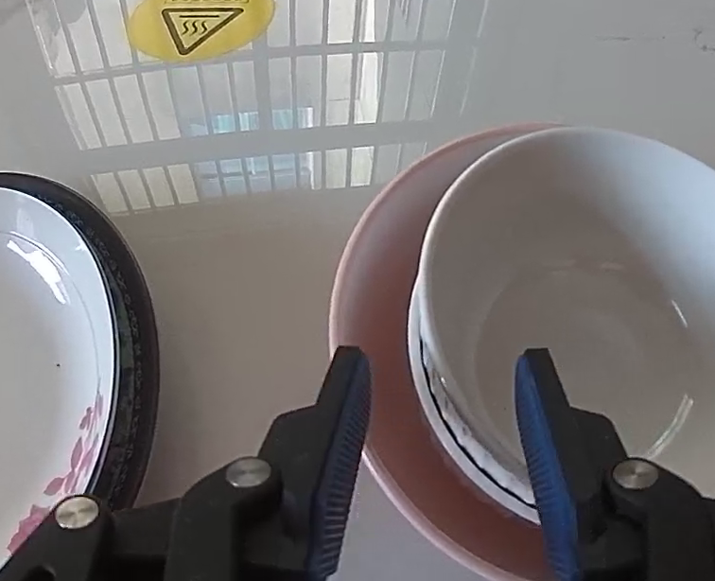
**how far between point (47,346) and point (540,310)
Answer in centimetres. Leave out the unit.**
18.1

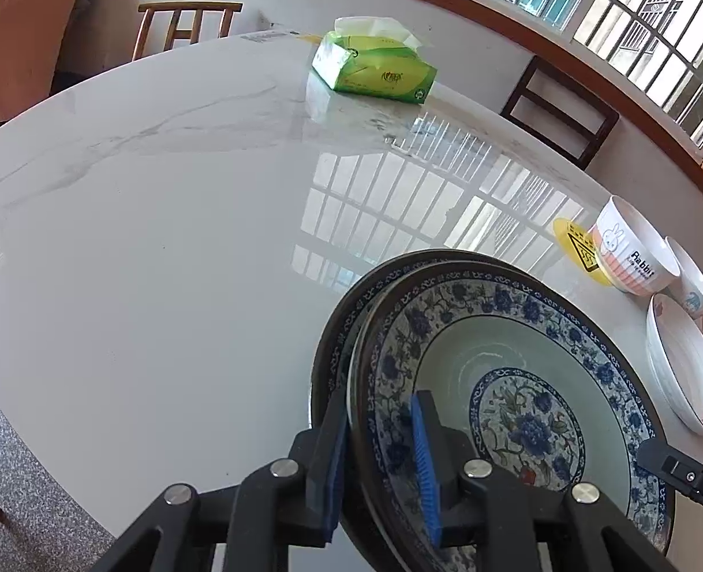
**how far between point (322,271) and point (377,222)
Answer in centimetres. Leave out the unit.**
6.4

